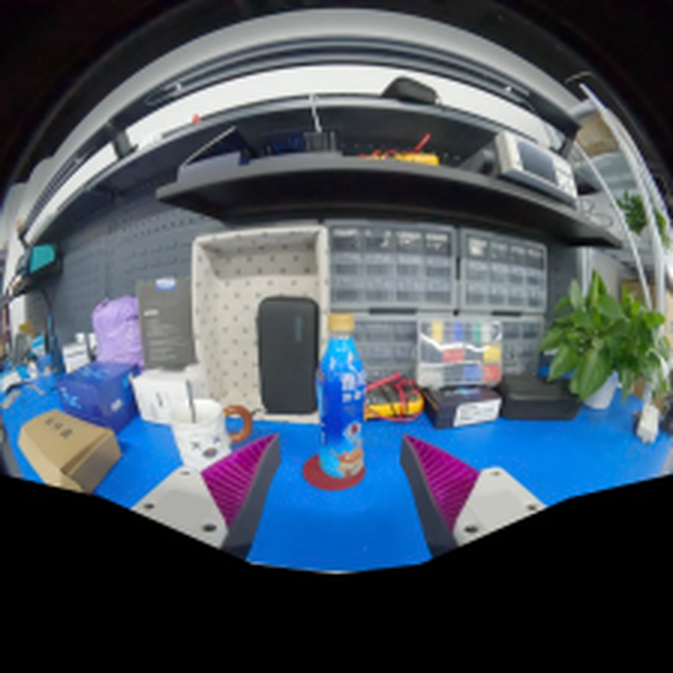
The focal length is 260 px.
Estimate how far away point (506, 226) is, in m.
0.611
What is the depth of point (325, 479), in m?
0.320
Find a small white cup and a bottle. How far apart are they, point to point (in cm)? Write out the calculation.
Small white cup: at (202, 443), depth ≈ 28.5 cm
Bottle: at (341, 380), depth ≈ 29.0 cm
Offset in the image plane ≈ 19.9 cm
Depth offset = 29.0 − 28.5 = 0.5 cm
Straight-line distance = √(offset in the image plane² + depth offset²) = √(19.9² + 0.5²) = 19.9 cm
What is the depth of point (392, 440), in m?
0.412
